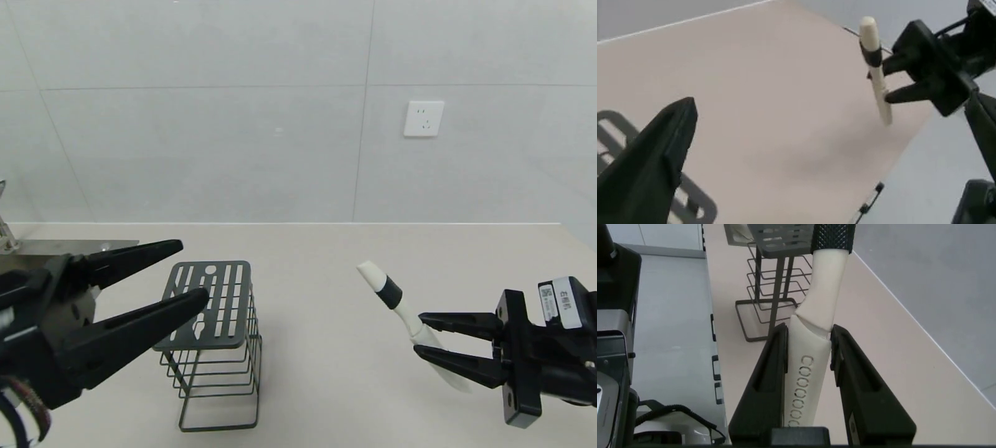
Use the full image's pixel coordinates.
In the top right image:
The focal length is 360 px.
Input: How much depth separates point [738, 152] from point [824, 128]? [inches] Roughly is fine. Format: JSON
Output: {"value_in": 5}
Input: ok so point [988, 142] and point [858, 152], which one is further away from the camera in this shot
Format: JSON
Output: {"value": "point [858, 152]"}
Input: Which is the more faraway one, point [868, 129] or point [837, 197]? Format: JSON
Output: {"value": "point [868, 129]"}
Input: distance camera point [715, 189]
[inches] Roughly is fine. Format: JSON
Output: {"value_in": 20}
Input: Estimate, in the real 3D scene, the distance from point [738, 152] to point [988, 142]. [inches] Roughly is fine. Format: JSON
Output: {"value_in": 20}
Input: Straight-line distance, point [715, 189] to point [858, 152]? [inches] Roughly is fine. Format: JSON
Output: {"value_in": 11}
